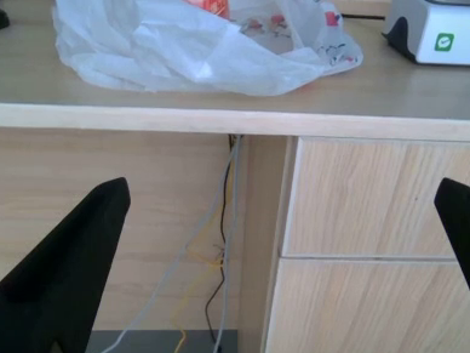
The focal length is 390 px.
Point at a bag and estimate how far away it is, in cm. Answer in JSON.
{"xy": [142, 43], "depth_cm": 25.4}
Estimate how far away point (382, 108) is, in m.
0.337
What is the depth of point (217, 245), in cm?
98.5
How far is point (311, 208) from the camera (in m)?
0.389
